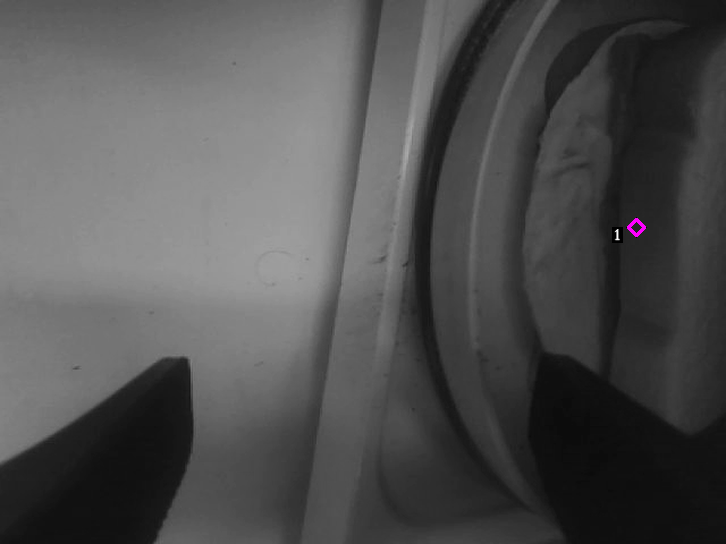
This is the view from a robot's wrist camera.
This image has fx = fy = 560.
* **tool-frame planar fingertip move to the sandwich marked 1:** right by 9.0 centimeters, up by 1.3 centimeters
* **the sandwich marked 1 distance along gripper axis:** 7.2 centimeters
